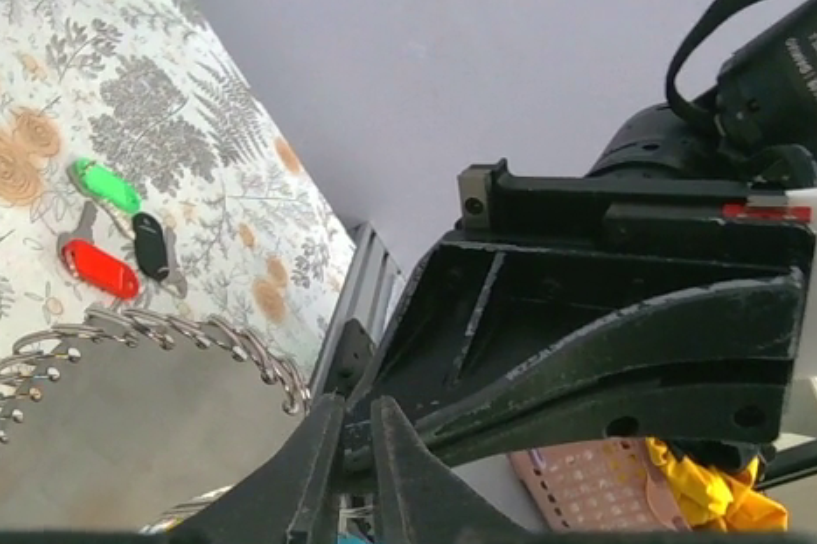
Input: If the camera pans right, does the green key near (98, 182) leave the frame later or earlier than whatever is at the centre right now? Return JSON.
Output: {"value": "earlier"}
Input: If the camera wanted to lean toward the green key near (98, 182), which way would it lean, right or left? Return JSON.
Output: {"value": "left"}
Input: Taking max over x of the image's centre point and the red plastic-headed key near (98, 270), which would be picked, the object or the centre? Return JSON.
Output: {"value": "the centre"}
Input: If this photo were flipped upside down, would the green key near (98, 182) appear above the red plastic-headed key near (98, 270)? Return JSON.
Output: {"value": "no"}
